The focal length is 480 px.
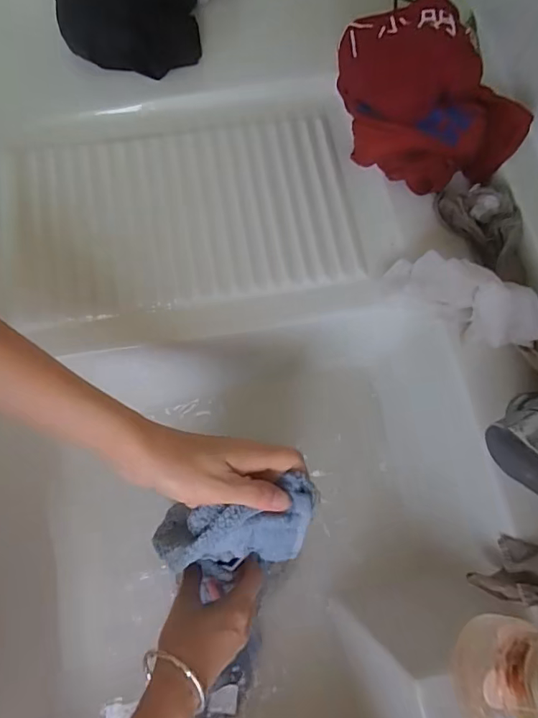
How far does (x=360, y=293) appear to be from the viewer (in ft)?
1.48

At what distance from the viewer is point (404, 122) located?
426mm

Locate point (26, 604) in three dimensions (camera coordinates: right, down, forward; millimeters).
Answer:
(-244, 246, 481)

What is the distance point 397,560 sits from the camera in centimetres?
50.2

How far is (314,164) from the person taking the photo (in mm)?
548

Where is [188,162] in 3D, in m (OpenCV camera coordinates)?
(-0.088, -0.215, 0.517)

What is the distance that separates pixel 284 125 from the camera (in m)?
0.51

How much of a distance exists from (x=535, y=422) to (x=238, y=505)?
8.23 inches

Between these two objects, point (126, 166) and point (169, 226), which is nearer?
point (126, 166)

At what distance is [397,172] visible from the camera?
45.4cm

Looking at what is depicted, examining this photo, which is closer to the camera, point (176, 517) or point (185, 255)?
point (176, 517)

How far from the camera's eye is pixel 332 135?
526 mm

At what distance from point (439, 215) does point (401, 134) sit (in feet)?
0.28

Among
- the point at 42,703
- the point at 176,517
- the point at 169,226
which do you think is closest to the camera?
the point at 176,517

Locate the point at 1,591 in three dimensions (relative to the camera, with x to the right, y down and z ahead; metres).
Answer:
(-0.268, 0.233, 0.479)

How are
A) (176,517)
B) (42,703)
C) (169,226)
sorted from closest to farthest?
(176,517) → (42,703) → (169,226)

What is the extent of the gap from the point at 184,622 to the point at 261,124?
47.6cm

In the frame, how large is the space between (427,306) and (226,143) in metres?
0.28

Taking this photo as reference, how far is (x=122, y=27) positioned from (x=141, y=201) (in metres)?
0.17

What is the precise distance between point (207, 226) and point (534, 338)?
1.227 feet

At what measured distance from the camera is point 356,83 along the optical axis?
0.45m

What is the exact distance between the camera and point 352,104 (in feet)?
1.51
